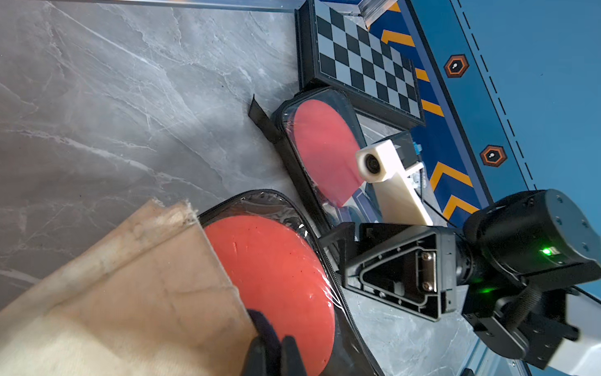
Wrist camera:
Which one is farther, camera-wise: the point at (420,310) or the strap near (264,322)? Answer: point at (420,310)
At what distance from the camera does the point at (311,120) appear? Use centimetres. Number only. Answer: 42.3
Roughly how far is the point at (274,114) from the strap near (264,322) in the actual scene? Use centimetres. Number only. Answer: 34.5
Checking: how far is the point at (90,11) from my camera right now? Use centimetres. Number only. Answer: 29.2
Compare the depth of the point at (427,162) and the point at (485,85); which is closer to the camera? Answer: point at (485,85)
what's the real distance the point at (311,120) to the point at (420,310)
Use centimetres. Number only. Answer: 28.4
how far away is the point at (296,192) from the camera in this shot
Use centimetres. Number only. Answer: 41.4
